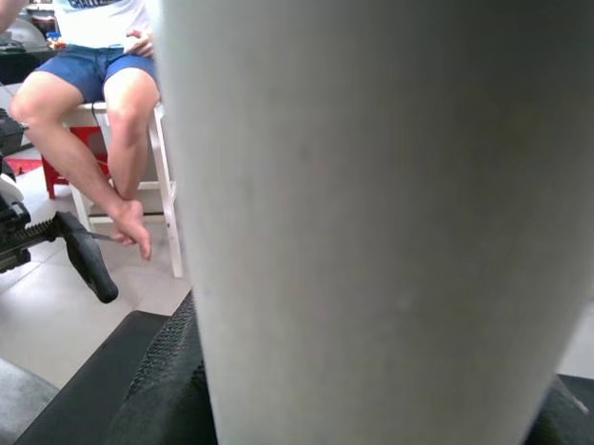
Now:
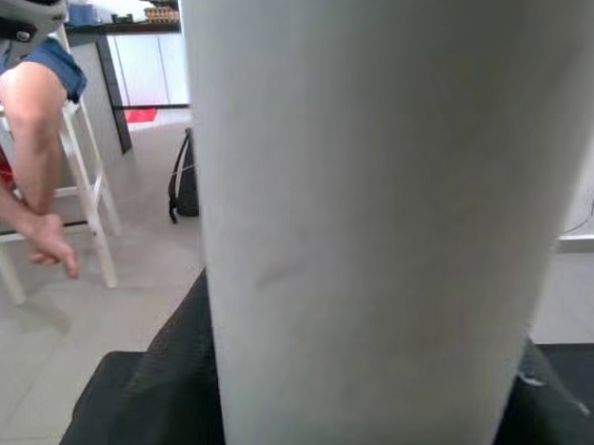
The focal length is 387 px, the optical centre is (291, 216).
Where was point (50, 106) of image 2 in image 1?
[144, 105]
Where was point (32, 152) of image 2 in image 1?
[123, 146]
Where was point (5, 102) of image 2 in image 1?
[108, 101]
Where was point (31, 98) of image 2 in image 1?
[129, 98]
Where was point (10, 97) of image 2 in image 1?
[112, 97]
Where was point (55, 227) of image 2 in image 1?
[137, 213]
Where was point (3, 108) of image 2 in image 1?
[106, 106]
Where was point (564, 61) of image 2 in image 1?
out of view
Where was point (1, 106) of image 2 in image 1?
[105, 104]
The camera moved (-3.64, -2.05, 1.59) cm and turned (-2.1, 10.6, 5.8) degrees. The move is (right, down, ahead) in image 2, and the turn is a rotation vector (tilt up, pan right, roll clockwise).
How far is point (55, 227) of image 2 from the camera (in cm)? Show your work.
Match in image 1: (137, 213)
Lens distortion: small
Corrected for the turn = (137, 213) rotated by (2.1, -10.6, -5.8) degrees = (46, 219)
Shift in x = 46 − 55 = -9 px, too small to triangulate
Estimated depth ≈ 94.8 cm
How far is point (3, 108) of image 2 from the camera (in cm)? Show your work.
Match in image 1: (106, 106)
Lens distortion: small
Corrected for the turn = (106, 106) rotated by (2.1, -10.6, -5.8) degrees = (-7, 102)
Shift in x = -7 − 3 = -10 px
Pixels from centre = -7 − 291 = -298 px
Depth = (focal length × move right − pixels from centre × move ahead) ÷ shift = (387 × (-3.64) − (-298) × 1.59) ÷ (-10) = (-1408.68 − (-473.82)) ÷ (-10) = -934.86 ÷ (-10) = 93.5 cm
